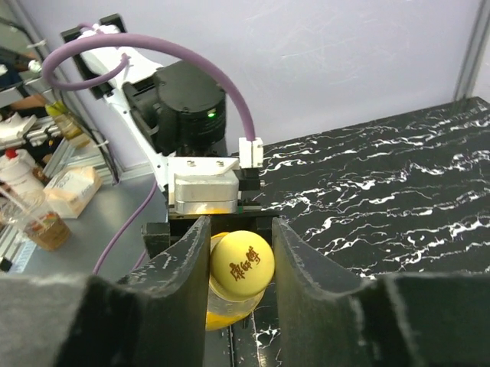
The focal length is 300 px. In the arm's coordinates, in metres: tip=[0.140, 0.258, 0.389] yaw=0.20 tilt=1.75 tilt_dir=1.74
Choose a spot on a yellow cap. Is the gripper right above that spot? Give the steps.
Yellow cap: at (242, 258)
Where the gripper would land: below the image
Offset right in the image: about 0.000 m
Offset up in the image: about -0.021 m (measured parallel to the ground, though from here the point appears above the landing spot)
Image right, in the arm's axes = (cos(yaw), sin(yaw)) = (cos(0.20), sin(0.20)) = (0.980, 0.199)
Image up, in the arm's axes = (-sin(yaw), cos(yaw)) = (-0.199, 0.980)
Move = offset right * image right + offset up * image up = 0.000 * (0.980, 0.199) + (-0.021) * (-0.199, 0.980) = (0.004, -0.021) m
Goal = tip + move = (0.140, 0.258) + (0.004, -0.021) = (0.144, 0.237) m
Length of the move = sqrt(0.004^2 + (-0.021)^2) = 0.021 m
Lined up (within 0.02 m)? 0.021 >= 0.02, so no
